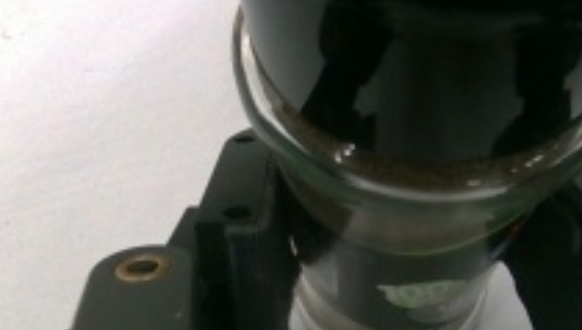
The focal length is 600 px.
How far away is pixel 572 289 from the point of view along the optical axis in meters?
0.06

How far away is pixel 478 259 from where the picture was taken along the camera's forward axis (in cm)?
6.9

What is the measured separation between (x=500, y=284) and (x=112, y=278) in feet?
0.32

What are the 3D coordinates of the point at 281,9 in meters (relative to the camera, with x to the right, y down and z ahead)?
(0.000, -0.010, 0.043)

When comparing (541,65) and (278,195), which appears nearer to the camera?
(541,65)

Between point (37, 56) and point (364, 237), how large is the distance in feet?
0.46

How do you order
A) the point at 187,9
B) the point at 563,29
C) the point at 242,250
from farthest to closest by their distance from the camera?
the point at 187,9 → the point at 242,250 → the point at 563,29

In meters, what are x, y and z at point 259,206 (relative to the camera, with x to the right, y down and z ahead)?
(-0.003, 0.005, 0.067)

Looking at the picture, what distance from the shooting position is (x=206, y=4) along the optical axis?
0.592 ft

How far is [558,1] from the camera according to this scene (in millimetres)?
34

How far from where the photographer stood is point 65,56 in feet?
0.57

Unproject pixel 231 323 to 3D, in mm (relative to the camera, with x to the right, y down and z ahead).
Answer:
(-6, 17, 65)

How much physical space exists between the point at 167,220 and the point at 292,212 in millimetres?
77

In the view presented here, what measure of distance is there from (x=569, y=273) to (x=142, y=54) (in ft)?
0.45

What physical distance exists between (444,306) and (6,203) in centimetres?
11.3

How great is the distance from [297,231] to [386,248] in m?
0.02

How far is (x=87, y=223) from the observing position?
0.481 ft

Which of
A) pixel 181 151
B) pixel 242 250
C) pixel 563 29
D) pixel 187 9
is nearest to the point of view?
pixel 563 29

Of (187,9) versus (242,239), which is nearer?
(242,239)

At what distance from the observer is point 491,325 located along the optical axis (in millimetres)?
123

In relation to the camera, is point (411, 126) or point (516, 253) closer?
point (411, 126)

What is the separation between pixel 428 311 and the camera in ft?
0.27

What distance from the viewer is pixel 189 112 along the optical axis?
16.1 centimetres
